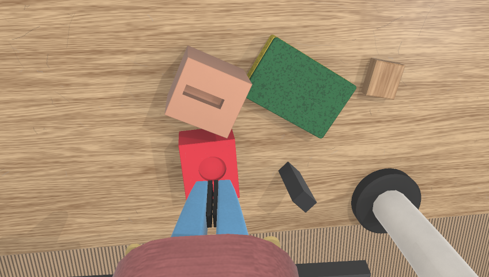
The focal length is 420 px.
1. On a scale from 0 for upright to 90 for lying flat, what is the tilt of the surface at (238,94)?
90°.
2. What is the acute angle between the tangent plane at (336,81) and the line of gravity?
90°.
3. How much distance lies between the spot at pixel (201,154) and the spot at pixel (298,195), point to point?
12 cm.
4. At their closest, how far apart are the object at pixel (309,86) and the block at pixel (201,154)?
4 cm.
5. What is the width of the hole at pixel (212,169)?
3 cm.
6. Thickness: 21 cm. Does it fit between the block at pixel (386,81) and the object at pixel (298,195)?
No.
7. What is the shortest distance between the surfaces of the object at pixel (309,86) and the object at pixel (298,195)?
5 cm.
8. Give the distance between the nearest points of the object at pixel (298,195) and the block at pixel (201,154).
5 cm.
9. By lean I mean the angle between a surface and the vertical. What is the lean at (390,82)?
90°.
